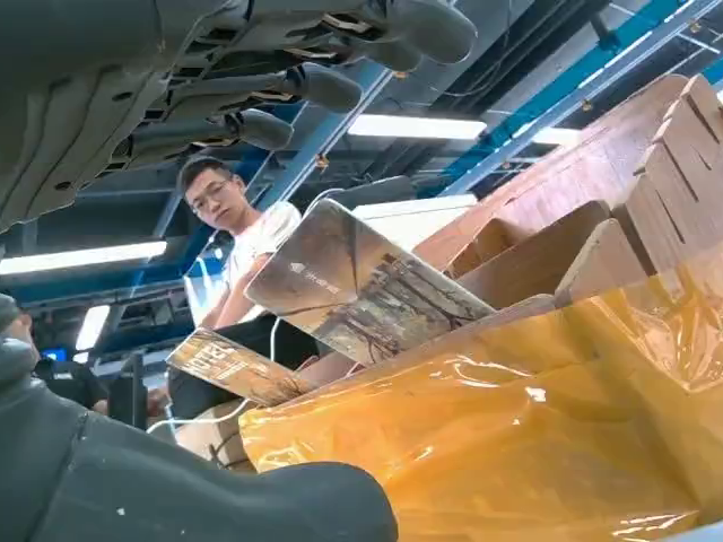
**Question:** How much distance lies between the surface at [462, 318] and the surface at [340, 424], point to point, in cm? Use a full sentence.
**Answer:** A straight line from the surface at [462, 318] to the surface at [340, 424] would be 6.1 cm long.

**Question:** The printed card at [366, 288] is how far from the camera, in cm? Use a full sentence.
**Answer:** From the viewpoint of this photo, the printed card at [366, 288] is 12.0 cm away.

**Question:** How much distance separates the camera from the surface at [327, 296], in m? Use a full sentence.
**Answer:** From the viewpoint of this photo, the surface at [327, 296] is 0.127 m away.

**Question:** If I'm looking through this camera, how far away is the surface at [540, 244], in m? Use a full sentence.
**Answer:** The camera sees the surface at [540, 244] at a depth of 0.127 m.

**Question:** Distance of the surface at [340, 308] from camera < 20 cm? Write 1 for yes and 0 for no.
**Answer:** 1

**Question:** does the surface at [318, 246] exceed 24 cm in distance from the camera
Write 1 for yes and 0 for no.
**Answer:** 0

